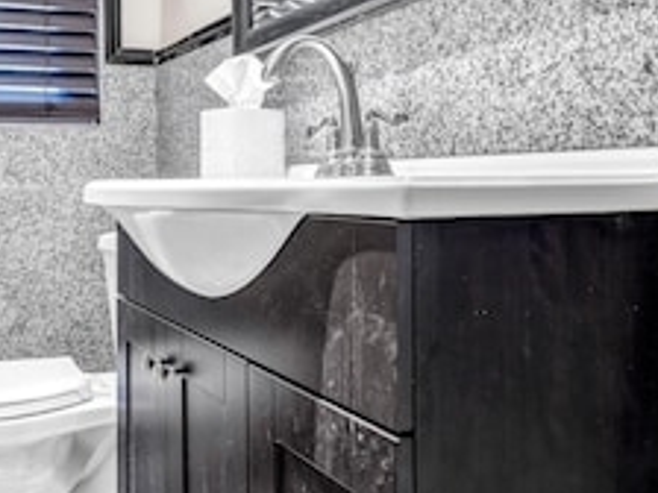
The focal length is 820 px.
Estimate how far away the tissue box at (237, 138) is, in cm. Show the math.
Edge pixels: (199, 142), (286, 142)
Real size ≈ 14.4 cm
Size in pixels = 286 − 199 = 87 px
Distance from the camera = focal length × real size / size in pixels = 820 × 14.4 / 87 = 135.7 cm
